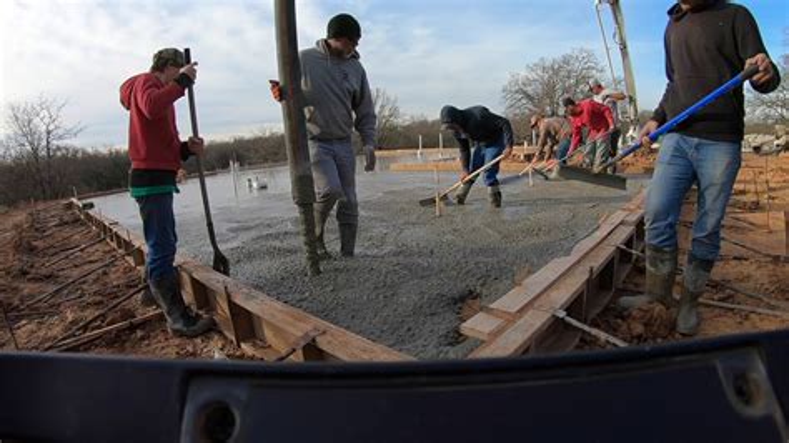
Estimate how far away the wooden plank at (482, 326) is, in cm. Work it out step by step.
Edge pixels: (460, 325), (504, 325)
True size ≈ 19.5 cm
Size in the image = 504 − 460 = 44 px
Focal length ≈ 480 px
Depth = focal length × true size ÷ size in the image = 480 × 19.5 ÷ 44 = 212.7 cm
